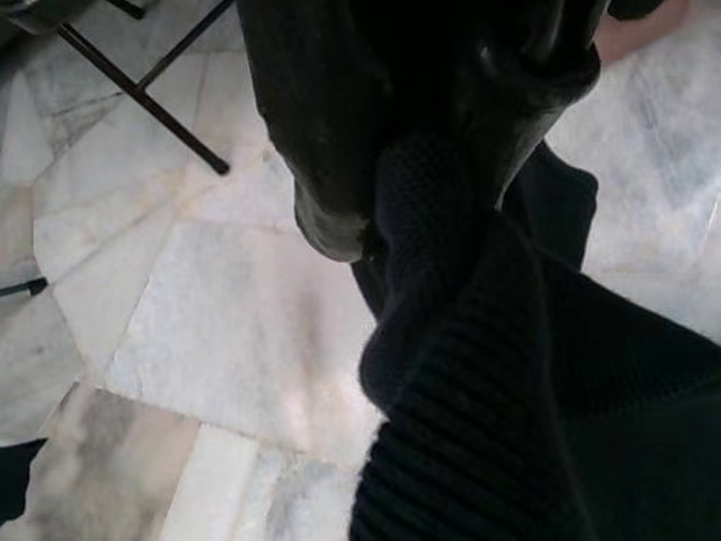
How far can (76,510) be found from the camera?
0.902 metres

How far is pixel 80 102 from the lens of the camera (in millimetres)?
1053

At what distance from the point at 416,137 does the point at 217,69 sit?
968 millimetres

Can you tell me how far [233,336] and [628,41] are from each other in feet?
2.223

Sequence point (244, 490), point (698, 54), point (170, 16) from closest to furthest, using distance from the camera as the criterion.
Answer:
point (698, 54), point (244, 490), point (170, 16)

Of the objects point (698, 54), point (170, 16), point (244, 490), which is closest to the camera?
point (698, 54)

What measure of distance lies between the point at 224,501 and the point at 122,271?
0.427m

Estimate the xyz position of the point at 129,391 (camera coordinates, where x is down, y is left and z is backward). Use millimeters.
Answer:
(200, 384, -901)

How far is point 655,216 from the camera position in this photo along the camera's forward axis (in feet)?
2.095

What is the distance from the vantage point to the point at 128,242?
3.124ft

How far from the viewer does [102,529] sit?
876 millimetres

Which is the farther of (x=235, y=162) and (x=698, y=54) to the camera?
(x=235, y=162)

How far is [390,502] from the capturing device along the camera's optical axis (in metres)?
0.061

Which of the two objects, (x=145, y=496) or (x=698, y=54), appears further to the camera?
(x=145, y=496)

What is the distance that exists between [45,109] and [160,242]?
442mm

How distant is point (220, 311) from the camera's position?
33.81 inches

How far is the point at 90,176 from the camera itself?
1.014m

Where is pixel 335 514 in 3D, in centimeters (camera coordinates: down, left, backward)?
(32.9, 3.4, -73.3)

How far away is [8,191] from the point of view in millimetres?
1099

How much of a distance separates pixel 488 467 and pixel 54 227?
1.146 metres

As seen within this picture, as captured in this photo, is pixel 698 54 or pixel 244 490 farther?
pixel 244 490

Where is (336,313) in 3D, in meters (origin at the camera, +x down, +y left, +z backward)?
(0.062, 0.034, -0.783)

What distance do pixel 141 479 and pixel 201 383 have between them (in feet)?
0.606
